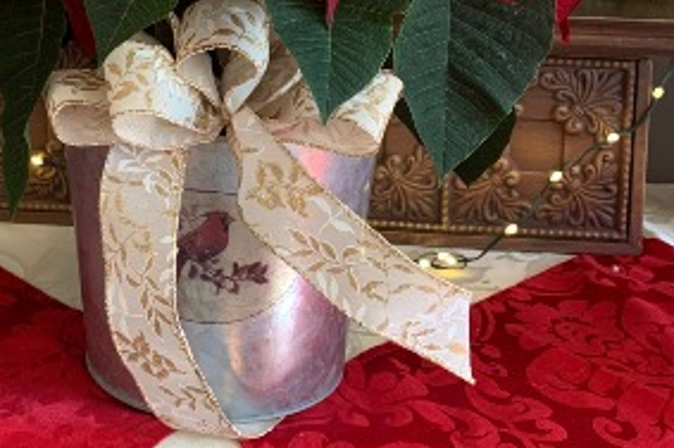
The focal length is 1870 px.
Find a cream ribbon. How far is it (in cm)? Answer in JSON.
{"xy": [267, 194], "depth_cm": 91.4}
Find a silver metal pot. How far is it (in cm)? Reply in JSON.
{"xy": [227, 289], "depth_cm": 94.8}
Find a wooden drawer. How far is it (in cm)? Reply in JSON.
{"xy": [406, 170], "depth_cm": 118.9}
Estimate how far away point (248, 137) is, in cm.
92.0
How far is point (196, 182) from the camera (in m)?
0.94
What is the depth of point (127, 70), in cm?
90.8
